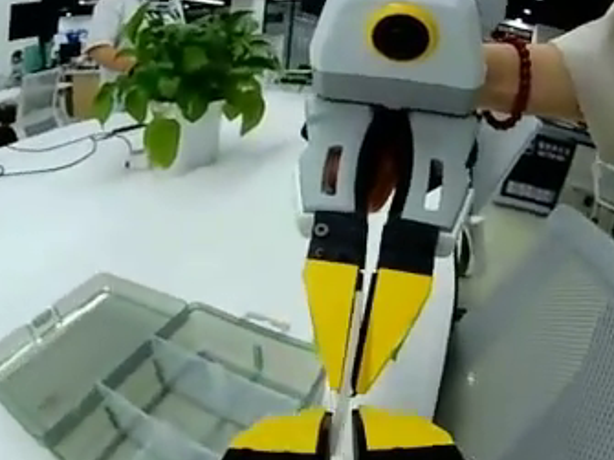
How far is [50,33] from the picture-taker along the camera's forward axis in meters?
2.904

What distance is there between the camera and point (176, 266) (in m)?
0.414

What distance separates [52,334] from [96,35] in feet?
4.524

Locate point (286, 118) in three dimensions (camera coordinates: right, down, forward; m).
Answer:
(-0.071, -0.374, 1.258)

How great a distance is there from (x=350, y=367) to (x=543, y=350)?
0.591 feet

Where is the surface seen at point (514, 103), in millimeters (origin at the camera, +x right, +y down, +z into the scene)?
(142, -89, 230)

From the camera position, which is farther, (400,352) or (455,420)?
(400,352)

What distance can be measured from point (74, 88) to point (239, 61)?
3.747m

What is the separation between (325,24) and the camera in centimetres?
14.2

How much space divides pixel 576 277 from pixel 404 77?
19.3 cm

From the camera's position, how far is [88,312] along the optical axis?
293 millimetres

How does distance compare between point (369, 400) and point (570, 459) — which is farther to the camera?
point (369, 400)

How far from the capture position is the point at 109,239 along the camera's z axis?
454 mm

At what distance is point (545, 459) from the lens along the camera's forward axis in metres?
0.169

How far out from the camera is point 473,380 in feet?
0.921

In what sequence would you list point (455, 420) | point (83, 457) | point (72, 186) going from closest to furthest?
1. point (83, 457)
2. point (455, 420)
3. point (72, 186)

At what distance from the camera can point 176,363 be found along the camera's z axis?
24.7 cm

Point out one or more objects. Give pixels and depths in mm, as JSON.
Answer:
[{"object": "box", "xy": [156, 383], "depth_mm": 253}]
